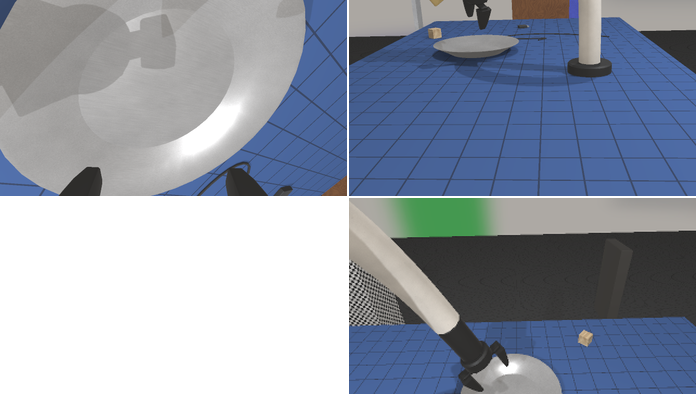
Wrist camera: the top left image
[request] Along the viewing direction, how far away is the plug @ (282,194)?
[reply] Somewhere near 438 mm.
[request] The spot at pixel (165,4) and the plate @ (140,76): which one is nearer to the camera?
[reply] I'd say the spot at pixel (165,4).
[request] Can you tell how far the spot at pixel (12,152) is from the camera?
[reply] I'd say 140 mm.
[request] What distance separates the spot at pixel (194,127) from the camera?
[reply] Roughly 229 mm from the viewpoint.
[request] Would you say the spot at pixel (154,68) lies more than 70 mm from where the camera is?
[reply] Yes
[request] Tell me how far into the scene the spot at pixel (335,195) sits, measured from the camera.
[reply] Looks like 1553 mm.
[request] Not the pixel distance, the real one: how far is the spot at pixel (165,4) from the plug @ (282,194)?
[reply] That's roughly 422 mm.
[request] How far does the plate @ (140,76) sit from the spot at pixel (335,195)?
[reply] It comes to 1842 mm.
